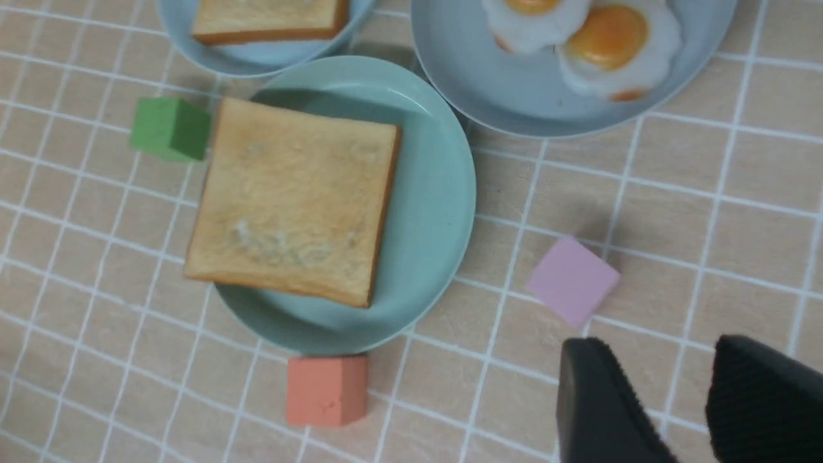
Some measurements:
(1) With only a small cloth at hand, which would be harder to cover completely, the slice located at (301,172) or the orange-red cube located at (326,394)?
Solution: the slice
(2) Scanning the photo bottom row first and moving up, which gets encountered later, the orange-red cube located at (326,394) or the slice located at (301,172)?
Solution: the slice
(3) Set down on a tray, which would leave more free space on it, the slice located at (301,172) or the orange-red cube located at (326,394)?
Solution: the orange-red cube
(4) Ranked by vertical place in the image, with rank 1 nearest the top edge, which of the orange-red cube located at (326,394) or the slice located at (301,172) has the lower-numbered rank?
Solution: the slice
